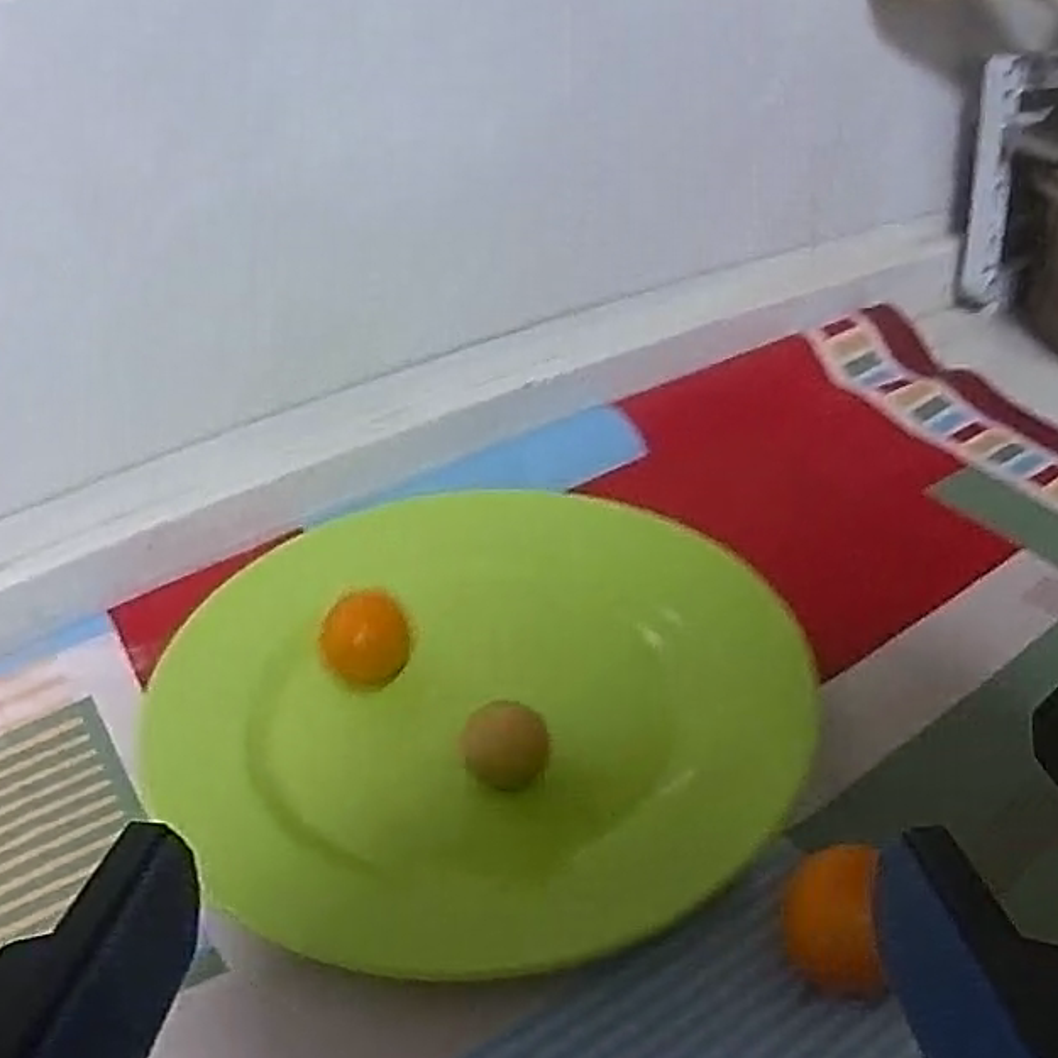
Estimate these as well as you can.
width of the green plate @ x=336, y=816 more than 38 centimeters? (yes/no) no
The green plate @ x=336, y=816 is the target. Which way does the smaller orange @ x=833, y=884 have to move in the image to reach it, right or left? left
